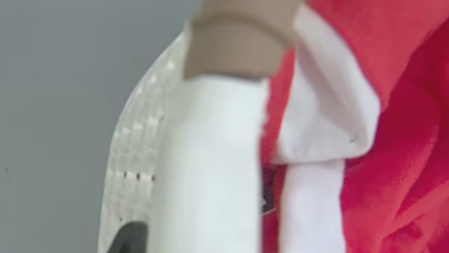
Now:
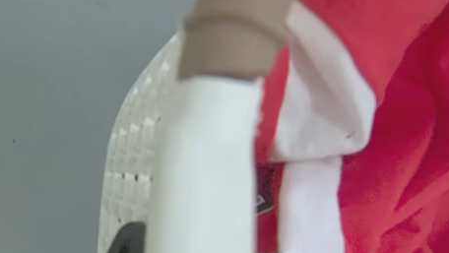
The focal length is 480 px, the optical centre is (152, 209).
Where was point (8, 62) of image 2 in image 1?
out of view
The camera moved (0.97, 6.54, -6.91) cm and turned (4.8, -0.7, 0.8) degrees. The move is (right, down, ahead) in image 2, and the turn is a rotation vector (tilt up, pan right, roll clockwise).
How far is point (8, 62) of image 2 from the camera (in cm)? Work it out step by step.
Match in image 1: out of view, so can't triangulate
Depth ≈ 39.4 cm
